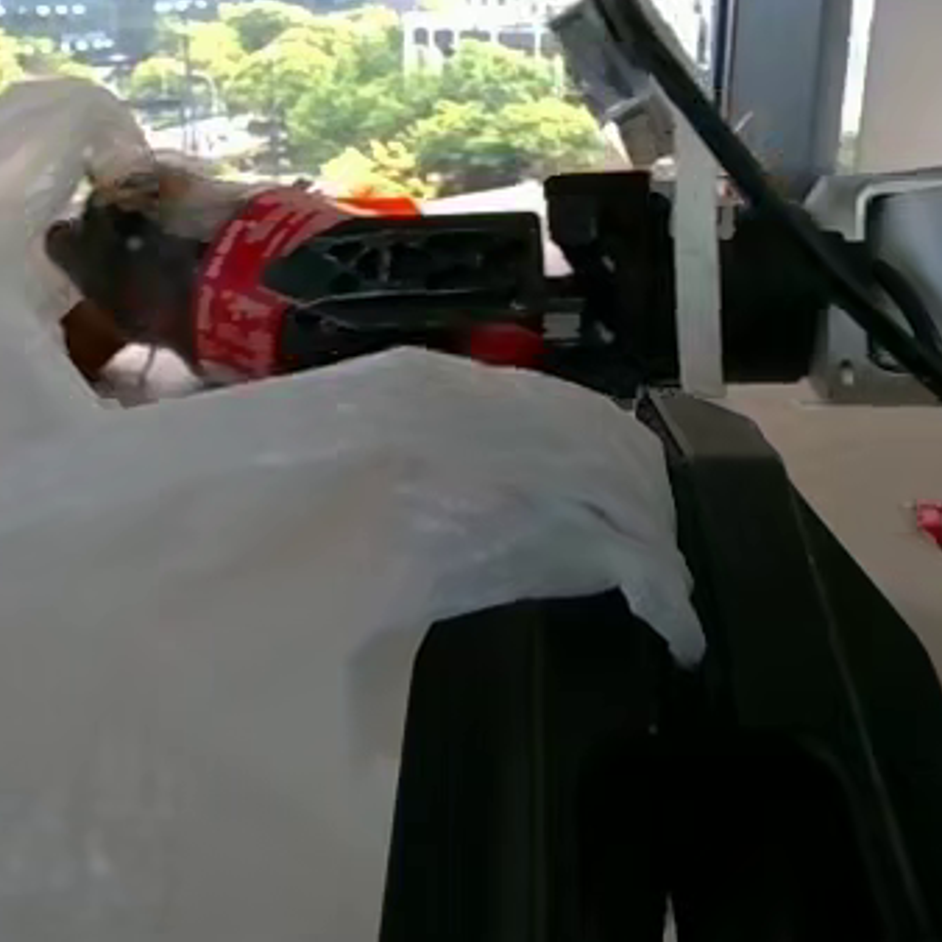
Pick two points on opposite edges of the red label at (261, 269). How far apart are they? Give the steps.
True size ≈ 5.4 cm
Edge pixels: (215, 372), (298, 189)
Size in the image = √((298 − 215)² + (372 − 189)²) = 201 px
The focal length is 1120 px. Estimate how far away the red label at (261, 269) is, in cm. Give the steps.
Distance = focal length × true size ÷ size in the image = 1120 × 5.4 ÷ 201 = 30.1 cm
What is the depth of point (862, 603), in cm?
6.8
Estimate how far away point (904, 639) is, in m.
0.066
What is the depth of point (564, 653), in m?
0.064
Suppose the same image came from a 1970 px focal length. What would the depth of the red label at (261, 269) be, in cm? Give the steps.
Distance = focal length × true size ÷ size in the image = 1970 × 5.4 ÷ 201 = 52.9 cm
